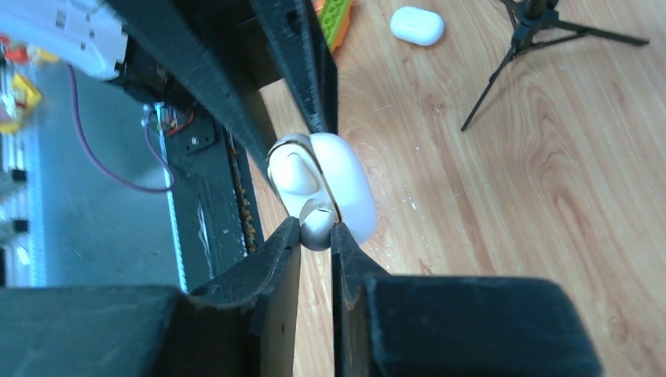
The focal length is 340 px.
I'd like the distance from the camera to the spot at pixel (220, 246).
~19.7 inches

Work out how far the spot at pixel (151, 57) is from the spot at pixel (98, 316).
~19.4 inches

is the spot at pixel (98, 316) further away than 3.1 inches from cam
No

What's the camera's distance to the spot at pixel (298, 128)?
~18.8 inches

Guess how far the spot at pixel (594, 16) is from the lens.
~14.1 inches

